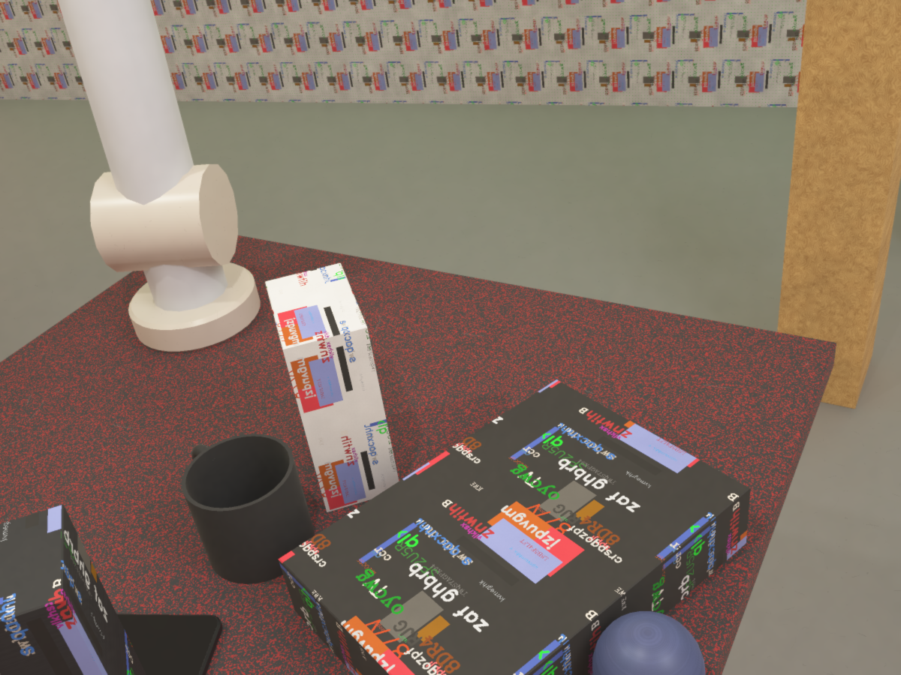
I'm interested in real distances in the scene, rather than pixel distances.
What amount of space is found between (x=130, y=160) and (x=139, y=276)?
0.267 metres

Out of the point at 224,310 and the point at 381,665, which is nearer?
the point at 381,665

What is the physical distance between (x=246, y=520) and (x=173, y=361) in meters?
0.346

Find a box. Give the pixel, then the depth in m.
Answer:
[334, 384], 0.698 m

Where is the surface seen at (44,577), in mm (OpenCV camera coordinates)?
(-193, 114, 449)

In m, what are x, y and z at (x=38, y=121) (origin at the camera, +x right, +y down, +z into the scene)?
(-1.704, -0.893, 3.904)

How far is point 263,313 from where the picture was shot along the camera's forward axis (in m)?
1.030

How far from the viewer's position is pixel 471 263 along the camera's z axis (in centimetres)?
250.5

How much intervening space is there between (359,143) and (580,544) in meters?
2.812

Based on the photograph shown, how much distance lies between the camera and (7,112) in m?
4.062

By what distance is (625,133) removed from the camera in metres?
3.080

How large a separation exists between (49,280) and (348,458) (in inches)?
89.24

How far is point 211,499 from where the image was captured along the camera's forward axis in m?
0.739

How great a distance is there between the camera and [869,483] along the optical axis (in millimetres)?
1686

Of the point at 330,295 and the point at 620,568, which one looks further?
the point at 330,295

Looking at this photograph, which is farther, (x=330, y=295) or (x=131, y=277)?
(x=131, y=277)

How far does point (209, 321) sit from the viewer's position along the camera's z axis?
96.9 centimetres

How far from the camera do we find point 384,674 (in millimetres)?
572
